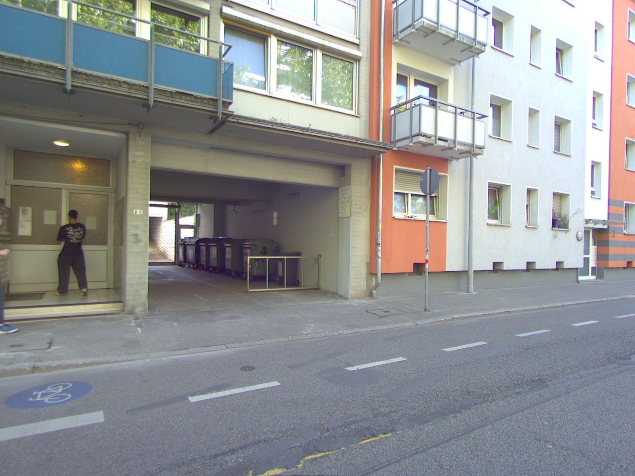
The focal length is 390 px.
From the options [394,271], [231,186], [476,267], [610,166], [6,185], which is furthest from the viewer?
[610,166]

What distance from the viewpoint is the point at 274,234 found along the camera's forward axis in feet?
46.3

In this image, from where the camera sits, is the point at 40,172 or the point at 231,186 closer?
the point at 40,172

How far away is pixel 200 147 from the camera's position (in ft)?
28.3

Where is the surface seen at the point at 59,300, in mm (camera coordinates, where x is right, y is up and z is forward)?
(-5315, -1239, 7912)

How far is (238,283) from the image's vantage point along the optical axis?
11873 millimetres

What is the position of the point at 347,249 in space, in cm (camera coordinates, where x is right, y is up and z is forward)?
(78, -29, 1008)

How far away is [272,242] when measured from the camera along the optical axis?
43.9 feet

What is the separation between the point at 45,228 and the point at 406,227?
29.2ft

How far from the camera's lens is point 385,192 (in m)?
10.5

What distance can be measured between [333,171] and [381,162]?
1.31 m

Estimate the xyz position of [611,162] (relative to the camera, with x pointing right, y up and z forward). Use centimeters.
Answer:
(1278, 315, 1737)

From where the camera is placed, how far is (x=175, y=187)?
502 inches

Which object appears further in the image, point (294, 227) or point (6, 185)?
point (294, 227)

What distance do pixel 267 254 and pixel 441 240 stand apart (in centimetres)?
565

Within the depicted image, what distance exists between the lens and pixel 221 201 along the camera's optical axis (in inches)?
638

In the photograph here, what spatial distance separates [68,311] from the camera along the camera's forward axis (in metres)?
7.07

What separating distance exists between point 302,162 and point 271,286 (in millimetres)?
3360

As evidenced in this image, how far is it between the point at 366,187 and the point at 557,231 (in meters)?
9.17

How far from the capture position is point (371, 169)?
10339 mm

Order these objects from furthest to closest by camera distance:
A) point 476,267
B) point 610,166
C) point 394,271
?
point 610,166 → point 476,267 → point 394,271

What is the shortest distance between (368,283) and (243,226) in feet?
25.9

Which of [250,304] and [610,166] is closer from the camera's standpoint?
[250,304]
